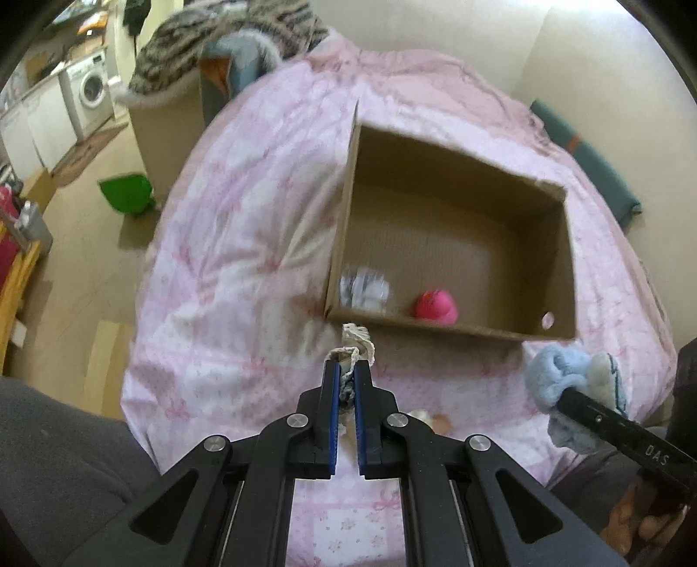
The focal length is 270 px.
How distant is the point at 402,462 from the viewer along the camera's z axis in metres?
0.068

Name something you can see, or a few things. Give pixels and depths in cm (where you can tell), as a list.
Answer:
- pink toy (436,306): 26.9 cm
- pale scrunchie (358,345)
- cardboard box (562,262): 25.5 cm
- clear packet (364,290)
- pink quilt (244,244): 29.9 cm

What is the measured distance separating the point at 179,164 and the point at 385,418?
3.033 ft

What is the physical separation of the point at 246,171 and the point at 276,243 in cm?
13.2

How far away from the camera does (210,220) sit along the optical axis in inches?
11.81

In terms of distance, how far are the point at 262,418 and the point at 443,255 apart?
27.5 centimetres

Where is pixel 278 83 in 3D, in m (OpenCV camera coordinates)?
(-0.142, -0.447, 0.421)

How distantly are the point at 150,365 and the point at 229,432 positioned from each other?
0.330 ft

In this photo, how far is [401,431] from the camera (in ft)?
0.249

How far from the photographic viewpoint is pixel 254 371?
237 mm

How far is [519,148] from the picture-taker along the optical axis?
2.488 ft

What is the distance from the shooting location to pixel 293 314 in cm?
26.7

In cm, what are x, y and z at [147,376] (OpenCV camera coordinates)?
(-19.2, 7.7, 20.0)

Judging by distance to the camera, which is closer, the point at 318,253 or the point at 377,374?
the point at 377,374

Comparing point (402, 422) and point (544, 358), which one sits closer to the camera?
point (402, 422)

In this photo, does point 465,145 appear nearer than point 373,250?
No

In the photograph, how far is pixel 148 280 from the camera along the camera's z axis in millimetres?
249

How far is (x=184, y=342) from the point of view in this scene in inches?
9.09
